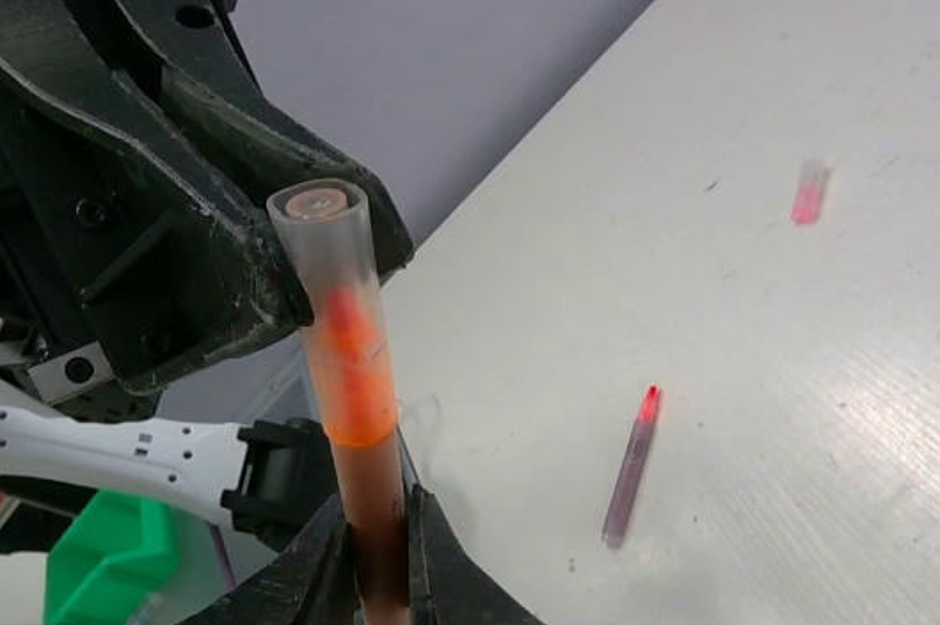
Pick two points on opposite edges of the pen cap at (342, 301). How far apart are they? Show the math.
Actual span ≈ 4.0 cm
Edges: (311, 181), (378, 439)
Span in pixels = sqrt((378 - 311)^2 + (439 - 181)^2) = 267 px
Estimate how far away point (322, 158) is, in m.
0.10
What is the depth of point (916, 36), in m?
0.42
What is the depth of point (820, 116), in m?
0.45
